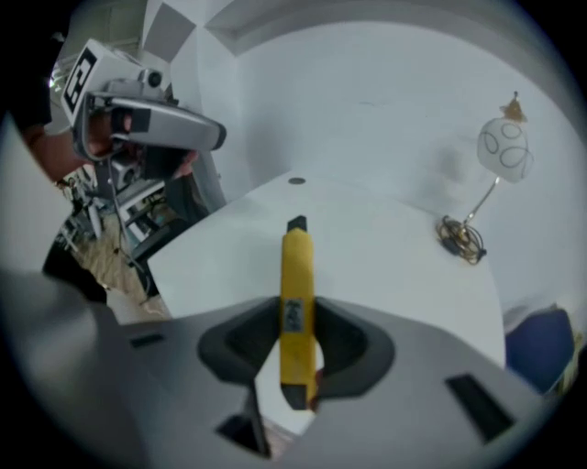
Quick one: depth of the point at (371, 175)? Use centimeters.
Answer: 44.7 centimeters
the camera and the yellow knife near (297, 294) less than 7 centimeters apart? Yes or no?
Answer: no
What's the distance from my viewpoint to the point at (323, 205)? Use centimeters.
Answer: 39.9 centimeters
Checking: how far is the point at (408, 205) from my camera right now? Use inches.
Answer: 16.3 inches
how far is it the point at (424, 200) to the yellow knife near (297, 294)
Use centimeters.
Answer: 54.9 centimeters
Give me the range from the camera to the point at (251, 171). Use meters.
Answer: 0.771 meters
